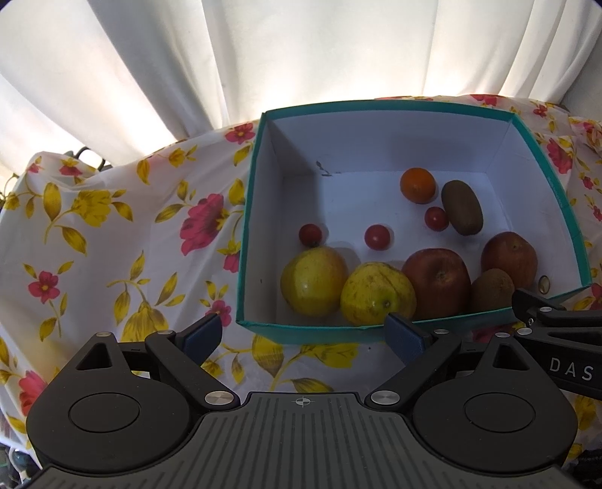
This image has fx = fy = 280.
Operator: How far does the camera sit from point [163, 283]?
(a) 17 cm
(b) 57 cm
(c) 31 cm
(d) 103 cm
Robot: c
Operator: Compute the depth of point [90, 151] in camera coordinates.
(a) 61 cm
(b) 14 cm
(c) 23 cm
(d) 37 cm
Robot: d
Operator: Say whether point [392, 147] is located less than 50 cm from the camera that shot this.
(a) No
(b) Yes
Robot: b
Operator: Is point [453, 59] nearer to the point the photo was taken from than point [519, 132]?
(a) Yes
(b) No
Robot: b
